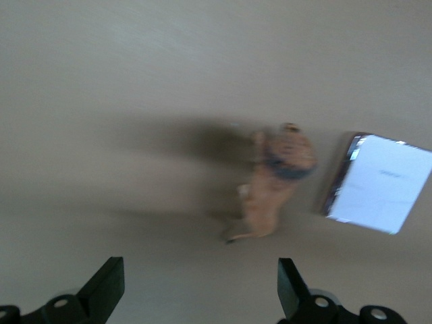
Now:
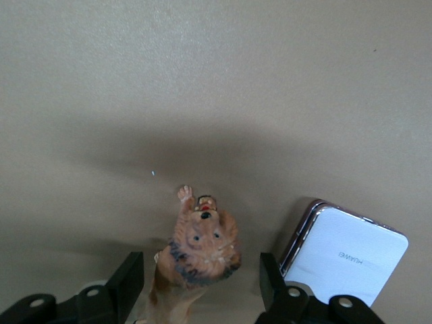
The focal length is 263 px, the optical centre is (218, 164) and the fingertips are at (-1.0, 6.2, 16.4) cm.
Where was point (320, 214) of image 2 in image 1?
[363, 140]
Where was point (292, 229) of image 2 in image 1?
[339, 158]
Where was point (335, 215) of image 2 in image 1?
[375, 141]
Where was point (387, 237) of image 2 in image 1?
[419, 155]
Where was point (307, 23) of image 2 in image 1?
out of view
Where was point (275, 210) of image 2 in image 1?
[326, 144]
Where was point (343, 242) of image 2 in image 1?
[384, 161]
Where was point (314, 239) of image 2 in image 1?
[359, 161]
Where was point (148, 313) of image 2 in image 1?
[250, 217]
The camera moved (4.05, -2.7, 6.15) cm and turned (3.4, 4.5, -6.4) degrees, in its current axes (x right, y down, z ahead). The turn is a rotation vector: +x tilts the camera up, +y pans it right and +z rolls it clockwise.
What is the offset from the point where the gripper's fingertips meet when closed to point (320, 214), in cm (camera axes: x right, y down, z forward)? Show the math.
Same point in image 1: (363, 140)
Lens distortion: small
With the camera's turn undone = (363, 140) rotated by (-3.4, -4.5, 6.4) degrees = (338, 171)
Parallax in y = 171 - 214 = -43 px
Pixels from centre = 171 - 164 = 7 px
Depth = (focal length * move down - pixels from centre * move ahead) / parallax = (263 * (-2.7) - 7 * 6.15) / (-43) = (-710.1 - 43.05) / (-43) = -753.15 / (-43) = 17.5 cm
Right of the camera = (x - centre x) * depth / focal length = (320 - 218) * 17.5 / 263 = 6.8 cm
Down from the camera = (y - centre y) * depth / focal length = (214 - 164) * 17.5 / 263 = 3.3 cm
From the fingertips = (right, down, depth) - fingertips = (6.8, 3.3, 17.5) - (-1.0, 6.2, 16.4) = (7.8, -2.9, 1.1) cm
Between the fingers? no
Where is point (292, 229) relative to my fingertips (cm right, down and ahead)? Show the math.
Same point in image 1: (339, 158)
Lens distortion: small
With the camera's turn undone = (339, 158) rotated by (-3.4, -4.5, 6.4) degrees = (314, 186)
Parallax in y = 186 - 229 = -43 px
Pixels from centre = 186 - 164 = 22 px
Depth = (focal length * move down - pixels from centre * move ahead) / parallax = (263 * (-2.7) - 22 * 6.15) / (-43) = (-710.1 - 135.3) / (-43) = -845.4 / (-43) = 19.7 cm
Right of the camera = (x - centre x) * depth / focal length = (292 - 218) * 19.7 / 263 = 5.5 cm
Down from the camera = (y - centre y) * depth / focal length = (229 - 164) * 19.7 / 263 = 4.9 cm
From the fingertips = (right, down, depth) - fingertips = (5.5, 4.9, 19.7) - (-1.0, 6.2, 16.4) = (6.5, -1.3, 3.3) cm
Between the fingers? no
